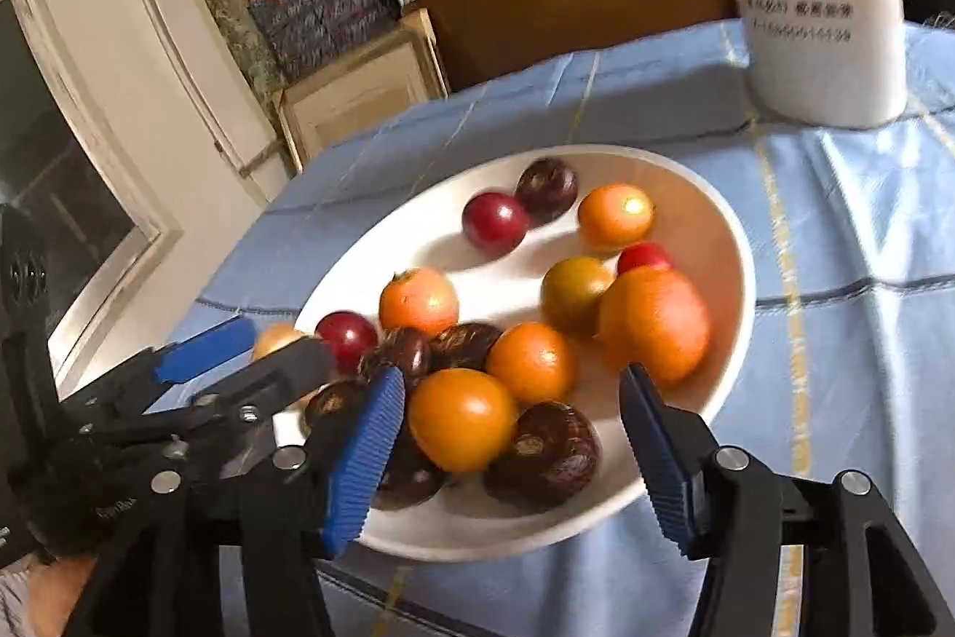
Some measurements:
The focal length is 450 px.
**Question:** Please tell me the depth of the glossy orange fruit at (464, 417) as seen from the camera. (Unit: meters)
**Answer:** Its depth is about 0.152 m.

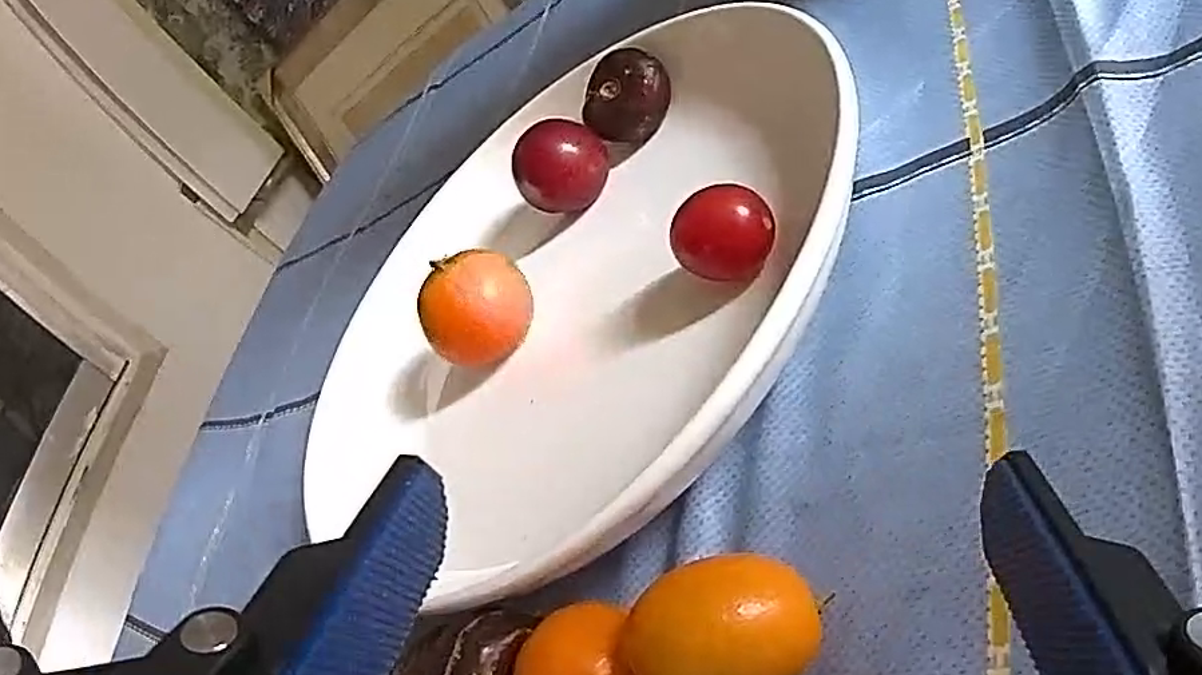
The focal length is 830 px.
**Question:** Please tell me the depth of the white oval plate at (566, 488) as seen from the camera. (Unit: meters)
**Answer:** Its depth is about 0.239 m.

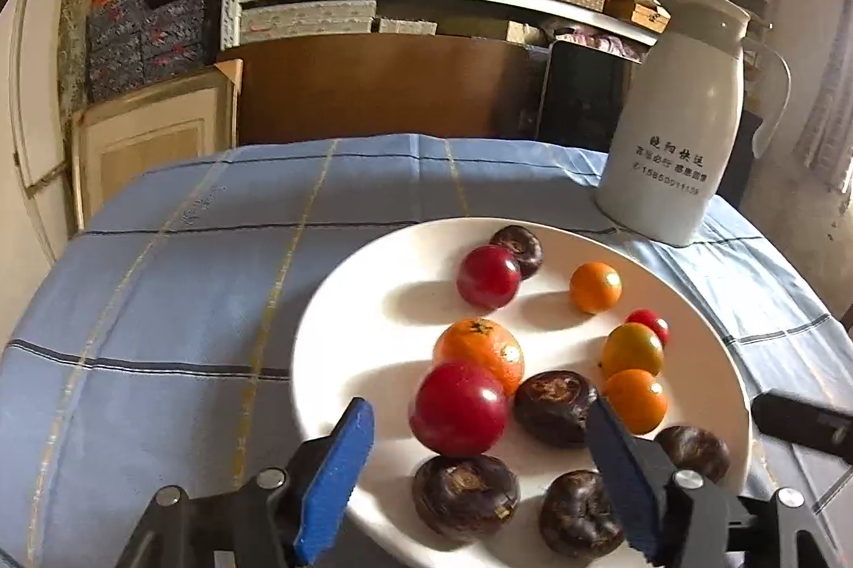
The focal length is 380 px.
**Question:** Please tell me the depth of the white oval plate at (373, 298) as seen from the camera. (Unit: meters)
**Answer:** Its depth is about 0.225 m.

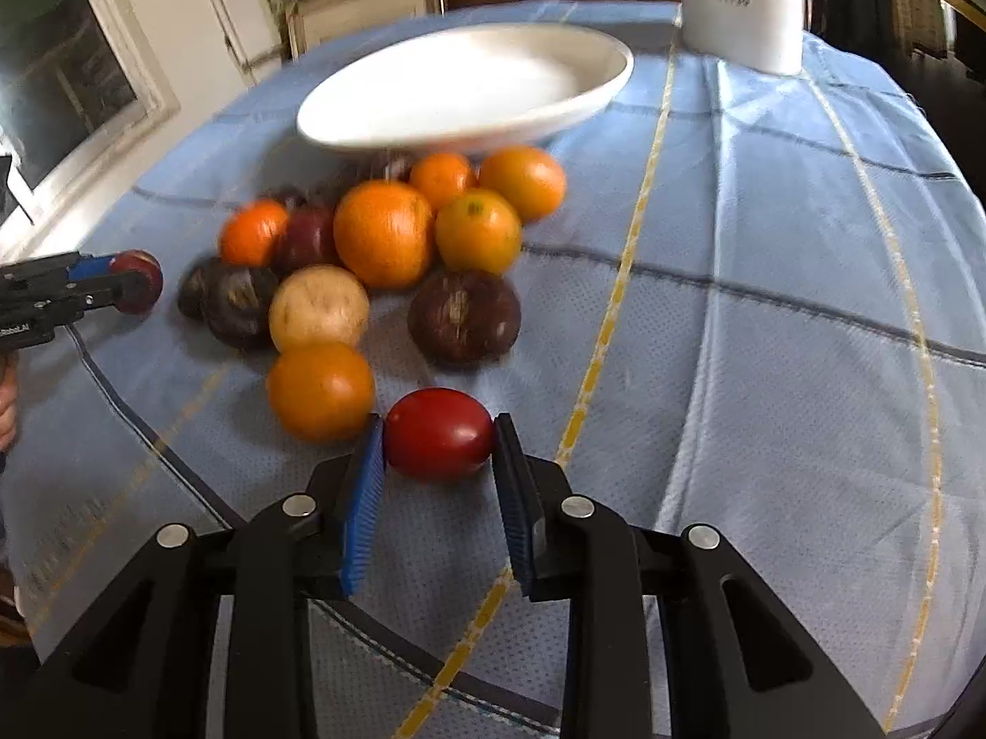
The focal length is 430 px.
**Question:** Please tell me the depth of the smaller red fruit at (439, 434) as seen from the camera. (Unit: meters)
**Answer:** Its depth is about 0.111 m.

